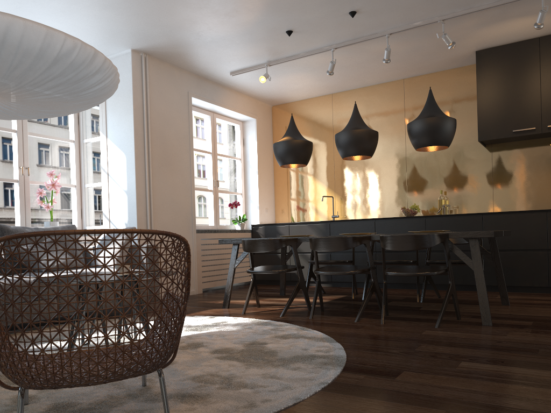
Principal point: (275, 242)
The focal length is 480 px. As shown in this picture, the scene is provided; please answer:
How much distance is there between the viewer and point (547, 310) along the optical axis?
397 centimetres

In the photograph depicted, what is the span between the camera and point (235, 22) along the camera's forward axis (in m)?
4.63

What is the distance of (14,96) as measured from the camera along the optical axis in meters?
2.46

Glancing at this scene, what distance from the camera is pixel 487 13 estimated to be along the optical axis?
4.61 metres

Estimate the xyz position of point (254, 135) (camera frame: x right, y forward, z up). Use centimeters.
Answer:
(-31, 722, 162)

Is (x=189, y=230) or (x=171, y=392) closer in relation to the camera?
(x=171, y=392)

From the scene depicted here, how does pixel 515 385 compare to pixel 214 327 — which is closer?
pixel 515 385

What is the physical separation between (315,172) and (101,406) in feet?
18.7

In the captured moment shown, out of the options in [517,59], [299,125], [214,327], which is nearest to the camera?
[214,327]

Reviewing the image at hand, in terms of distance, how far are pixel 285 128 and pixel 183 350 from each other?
5.27m

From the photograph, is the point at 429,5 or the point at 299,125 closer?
the point at 429,5

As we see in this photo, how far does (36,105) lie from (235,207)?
424cm

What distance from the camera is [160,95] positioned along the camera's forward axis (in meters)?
5.56

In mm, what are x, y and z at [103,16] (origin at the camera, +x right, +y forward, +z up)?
(-1609, 4438, 2103)

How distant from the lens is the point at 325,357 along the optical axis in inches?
103

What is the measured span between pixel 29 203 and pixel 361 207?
4253 millimetres

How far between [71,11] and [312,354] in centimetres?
379

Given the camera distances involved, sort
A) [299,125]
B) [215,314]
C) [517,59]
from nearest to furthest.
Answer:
[215,314]
[517,59]
[299,125]

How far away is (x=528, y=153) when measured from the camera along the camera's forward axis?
5692 millimetres

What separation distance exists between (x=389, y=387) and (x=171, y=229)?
405cm

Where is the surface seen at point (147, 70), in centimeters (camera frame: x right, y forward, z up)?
(-144, 535, 193)

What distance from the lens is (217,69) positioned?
5.90 meters

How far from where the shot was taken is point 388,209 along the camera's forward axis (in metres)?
6.62
